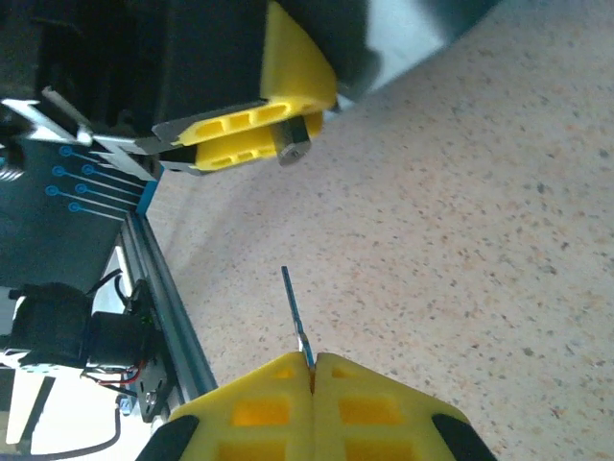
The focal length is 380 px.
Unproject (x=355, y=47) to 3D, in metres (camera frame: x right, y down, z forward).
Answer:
(0.017, -0.069, 0.138)

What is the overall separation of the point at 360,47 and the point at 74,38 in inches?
3.65

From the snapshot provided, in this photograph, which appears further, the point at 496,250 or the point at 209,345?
the point at 209,345

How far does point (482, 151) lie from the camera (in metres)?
0.20

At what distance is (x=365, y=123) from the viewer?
276mm

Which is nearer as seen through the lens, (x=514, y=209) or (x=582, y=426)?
(x=582, y=426)

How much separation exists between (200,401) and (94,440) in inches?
24.78

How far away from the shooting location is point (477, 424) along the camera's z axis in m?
0.17

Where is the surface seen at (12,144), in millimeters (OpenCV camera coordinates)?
(-115, -35, 145)

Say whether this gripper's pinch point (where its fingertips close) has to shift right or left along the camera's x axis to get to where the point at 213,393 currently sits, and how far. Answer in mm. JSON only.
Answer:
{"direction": "left", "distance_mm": 20}

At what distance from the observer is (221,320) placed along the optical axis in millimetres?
359

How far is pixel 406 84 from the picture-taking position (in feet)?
0.83

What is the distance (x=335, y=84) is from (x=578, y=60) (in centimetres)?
12.1

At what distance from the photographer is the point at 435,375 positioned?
19.0cm

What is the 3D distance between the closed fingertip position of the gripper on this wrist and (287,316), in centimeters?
19.8

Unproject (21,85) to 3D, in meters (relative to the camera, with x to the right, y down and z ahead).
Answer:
(-0.078, -0.040, 0.101)

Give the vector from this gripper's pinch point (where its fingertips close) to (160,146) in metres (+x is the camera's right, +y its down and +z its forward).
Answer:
(-0.055, -0.067, 0.044)

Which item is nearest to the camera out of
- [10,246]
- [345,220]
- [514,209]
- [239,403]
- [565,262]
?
[239,403]

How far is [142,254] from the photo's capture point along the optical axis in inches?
22.79

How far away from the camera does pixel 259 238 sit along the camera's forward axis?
1.128 feet

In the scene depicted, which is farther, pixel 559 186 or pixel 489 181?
pixel 489 181

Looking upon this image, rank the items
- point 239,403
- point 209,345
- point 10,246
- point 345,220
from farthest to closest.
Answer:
1. point 10,246
2. point 209,345
3. point 345,220
4. point 239,403

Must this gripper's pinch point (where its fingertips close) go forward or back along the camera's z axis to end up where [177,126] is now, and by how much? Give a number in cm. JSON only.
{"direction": "forward", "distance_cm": 3.2}

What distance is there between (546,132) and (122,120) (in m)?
0.18

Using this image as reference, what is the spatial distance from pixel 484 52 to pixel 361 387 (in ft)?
0.71

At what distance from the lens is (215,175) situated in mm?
452

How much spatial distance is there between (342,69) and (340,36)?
0.052ft
